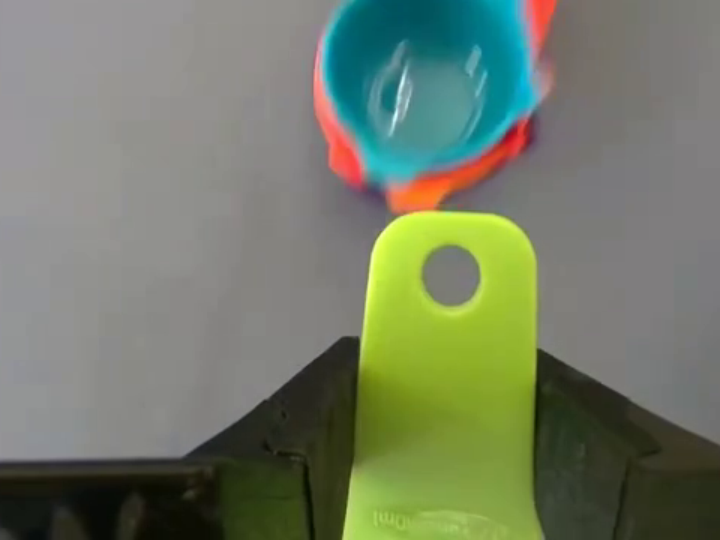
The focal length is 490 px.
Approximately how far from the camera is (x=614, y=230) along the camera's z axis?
0.227m

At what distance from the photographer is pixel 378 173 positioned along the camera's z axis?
0.187m

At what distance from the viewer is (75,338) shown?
0.792ft

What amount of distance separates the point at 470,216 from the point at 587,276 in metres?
0.162

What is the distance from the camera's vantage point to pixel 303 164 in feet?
0.762

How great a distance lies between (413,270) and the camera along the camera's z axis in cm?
9.2

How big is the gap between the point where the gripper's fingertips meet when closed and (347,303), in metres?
0.128

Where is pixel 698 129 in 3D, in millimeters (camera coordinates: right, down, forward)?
(164, -68, 224)

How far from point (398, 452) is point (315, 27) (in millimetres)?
206

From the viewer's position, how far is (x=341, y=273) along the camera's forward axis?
23.4cm

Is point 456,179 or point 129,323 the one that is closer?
point 456,179

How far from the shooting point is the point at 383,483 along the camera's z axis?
0.286 feet

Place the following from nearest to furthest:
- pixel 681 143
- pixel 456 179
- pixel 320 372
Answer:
1. pixel 320 372
2. pixel 456 179
3. pixel 681 143

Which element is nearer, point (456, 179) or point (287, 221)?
point (456, 179)

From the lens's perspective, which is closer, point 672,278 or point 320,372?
point 320,372

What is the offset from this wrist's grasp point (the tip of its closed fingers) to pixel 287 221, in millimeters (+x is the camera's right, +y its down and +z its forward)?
(-51, -43, 125)

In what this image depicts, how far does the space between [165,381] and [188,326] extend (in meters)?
0.030

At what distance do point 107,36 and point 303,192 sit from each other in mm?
118

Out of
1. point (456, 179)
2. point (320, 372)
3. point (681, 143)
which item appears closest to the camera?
point (320, 372)

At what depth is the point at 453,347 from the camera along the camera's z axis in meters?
0.087

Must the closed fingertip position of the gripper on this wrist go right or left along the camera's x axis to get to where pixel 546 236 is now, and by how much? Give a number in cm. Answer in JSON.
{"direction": "right", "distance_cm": 7.3}

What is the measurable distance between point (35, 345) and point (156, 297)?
0.064 m

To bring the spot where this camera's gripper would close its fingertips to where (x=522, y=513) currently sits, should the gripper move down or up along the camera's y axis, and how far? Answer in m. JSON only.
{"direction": "down", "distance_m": 0.024}

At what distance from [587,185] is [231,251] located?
0.173 meters

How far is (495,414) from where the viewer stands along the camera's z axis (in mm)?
86

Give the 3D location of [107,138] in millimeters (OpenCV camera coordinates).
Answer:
(-119, -62, 237)

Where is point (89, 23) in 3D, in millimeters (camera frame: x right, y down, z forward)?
(-127, -116, 235)
